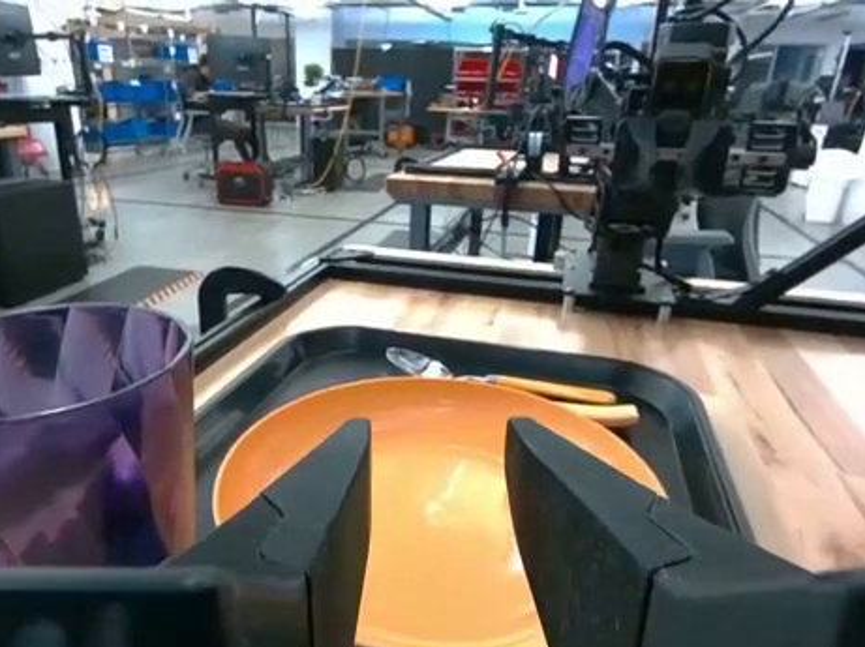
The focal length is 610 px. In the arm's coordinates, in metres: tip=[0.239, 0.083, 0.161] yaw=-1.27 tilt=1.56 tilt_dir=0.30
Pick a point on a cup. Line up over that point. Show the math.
Cup: at (40, 451)
Going straight down, the gripper lands: below the image
Error right in the image: about -0.101 m
Error up in the image: about 0.042 m
Image right, in the arm's axes = (cos(yaw), sin(yaw)) = (cos(-1.27), sin(-1.27)) = (0.296, -0.955)
Image up, in the arm's axes = (-sin(yaw), cos(yaw)) = (0.955, 0.296)
Move = error right * image right + error up * image up = -0.101 * (0.296, -0.955) + 0.042 * (0.955, 0.296) = (0.010, 0.109) m
Goal = tip + move = (0.239, 0.083) + (0.010, 0.109) = (0.249, 0.192) m
Distance to move = sqrt(0.010^2 + 0.109^2) = 0.109 m
Lined up to begin with (within 0.02 m)? 0.109 >= 0.02, so no
